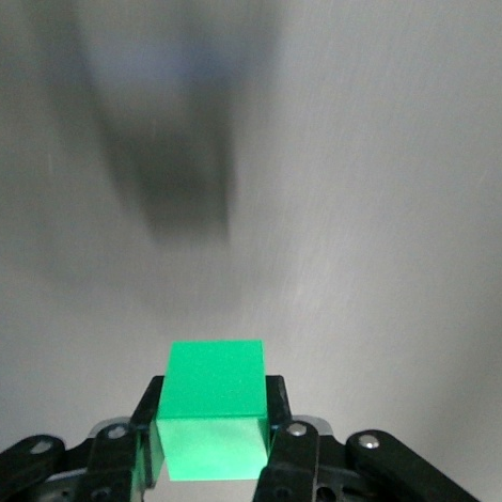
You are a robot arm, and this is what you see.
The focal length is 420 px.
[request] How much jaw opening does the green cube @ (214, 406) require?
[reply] 0.034 m
